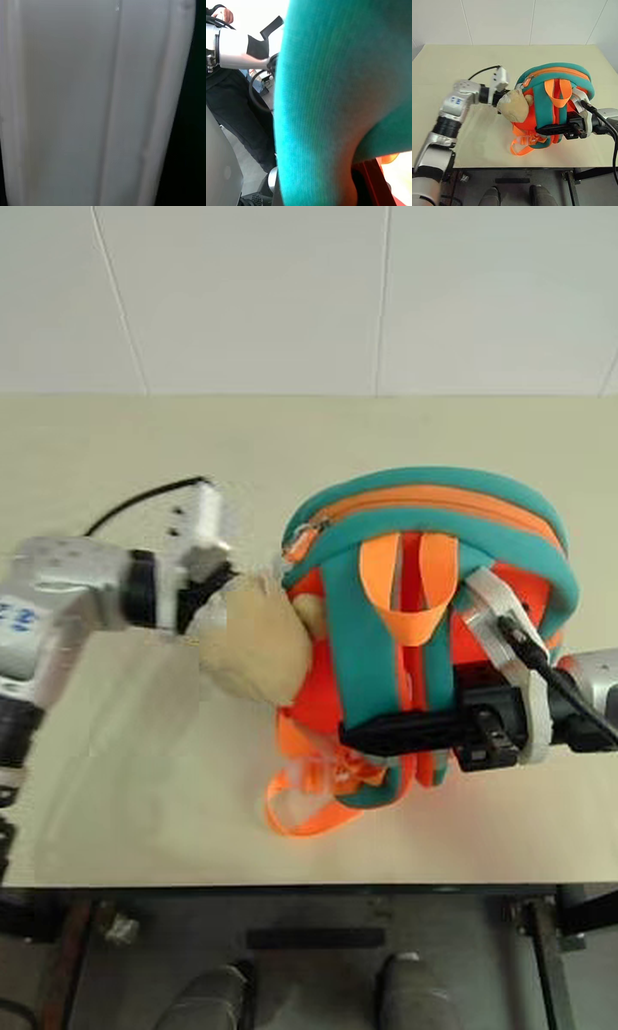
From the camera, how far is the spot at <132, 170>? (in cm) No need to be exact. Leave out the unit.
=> 6
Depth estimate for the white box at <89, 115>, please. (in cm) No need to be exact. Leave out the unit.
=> 5
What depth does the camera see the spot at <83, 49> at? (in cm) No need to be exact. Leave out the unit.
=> 5
